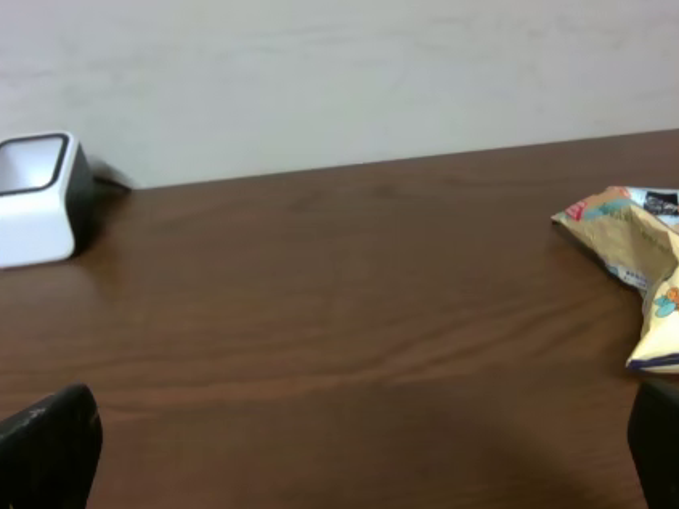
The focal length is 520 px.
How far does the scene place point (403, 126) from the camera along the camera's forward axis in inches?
23.04

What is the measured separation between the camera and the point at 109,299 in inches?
16.33

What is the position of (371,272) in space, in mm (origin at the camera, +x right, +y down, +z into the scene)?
(27, 14, 423)

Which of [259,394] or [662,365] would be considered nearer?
[662,365]

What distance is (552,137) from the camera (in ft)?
2.031

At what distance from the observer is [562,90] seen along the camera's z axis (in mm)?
590

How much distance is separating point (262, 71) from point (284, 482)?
15.73 inches

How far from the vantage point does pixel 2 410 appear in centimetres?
32.6

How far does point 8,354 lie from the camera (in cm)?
37.1

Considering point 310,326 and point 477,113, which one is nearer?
point 310,326

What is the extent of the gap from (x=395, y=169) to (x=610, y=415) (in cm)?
37.0

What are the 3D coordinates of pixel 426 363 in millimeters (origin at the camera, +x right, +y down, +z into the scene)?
(56, 70, 333)

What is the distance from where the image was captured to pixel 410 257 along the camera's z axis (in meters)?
0.439

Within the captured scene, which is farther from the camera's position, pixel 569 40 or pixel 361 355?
pixel 569 40

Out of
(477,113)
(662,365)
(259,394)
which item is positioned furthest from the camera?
(477,113)

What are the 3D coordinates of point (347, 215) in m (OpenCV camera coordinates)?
(0.009, -0.038, 0.505)

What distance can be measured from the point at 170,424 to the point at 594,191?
0.439m

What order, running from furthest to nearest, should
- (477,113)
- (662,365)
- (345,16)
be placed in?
(477,113) > (345,16) > (662,365)

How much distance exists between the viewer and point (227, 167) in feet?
1.897

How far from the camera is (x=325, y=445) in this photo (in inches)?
11.35

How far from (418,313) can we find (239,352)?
0.128 metres

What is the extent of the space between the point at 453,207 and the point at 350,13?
0.218 meters

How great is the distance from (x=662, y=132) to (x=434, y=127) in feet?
0.970
